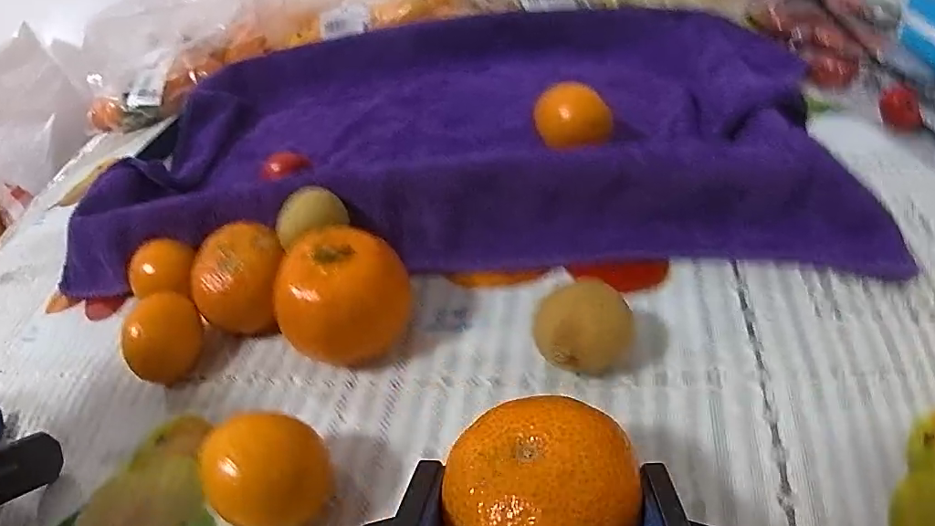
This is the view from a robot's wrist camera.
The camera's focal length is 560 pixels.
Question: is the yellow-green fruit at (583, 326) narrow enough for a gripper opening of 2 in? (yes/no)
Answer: yes

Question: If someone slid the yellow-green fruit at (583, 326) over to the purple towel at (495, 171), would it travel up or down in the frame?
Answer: up

